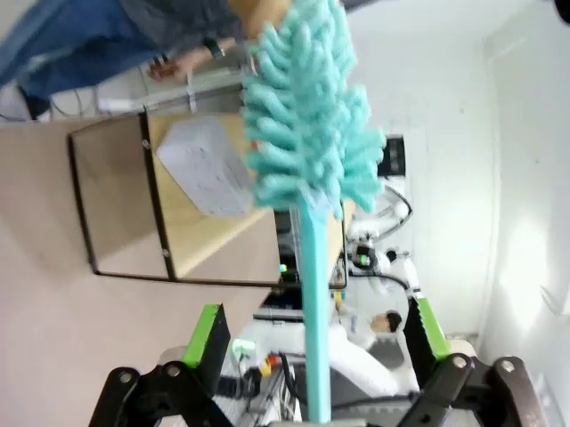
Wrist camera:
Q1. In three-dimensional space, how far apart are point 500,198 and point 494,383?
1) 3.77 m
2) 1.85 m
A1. 1

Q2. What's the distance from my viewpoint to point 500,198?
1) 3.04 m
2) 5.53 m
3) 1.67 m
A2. 1

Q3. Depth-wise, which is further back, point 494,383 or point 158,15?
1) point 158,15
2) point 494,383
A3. 1

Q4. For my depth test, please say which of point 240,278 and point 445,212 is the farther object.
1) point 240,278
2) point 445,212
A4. 2

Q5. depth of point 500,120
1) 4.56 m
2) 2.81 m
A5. 2

